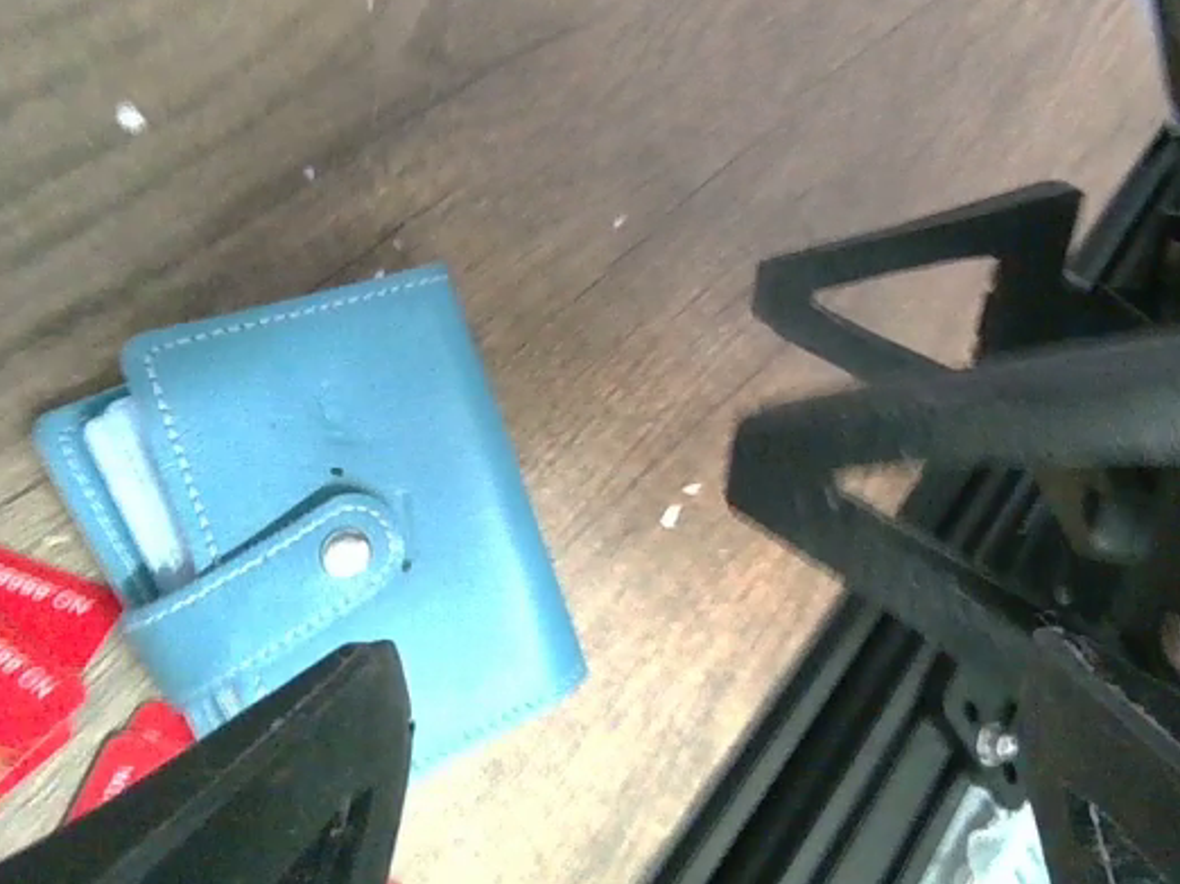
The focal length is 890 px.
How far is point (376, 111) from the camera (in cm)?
21.2
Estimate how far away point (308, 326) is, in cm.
18.0
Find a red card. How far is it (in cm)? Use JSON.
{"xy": [50, 607], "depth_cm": 16.6}
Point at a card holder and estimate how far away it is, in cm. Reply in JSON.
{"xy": [331, 466], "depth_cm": 18.0}
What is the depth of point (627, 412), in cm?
25.0
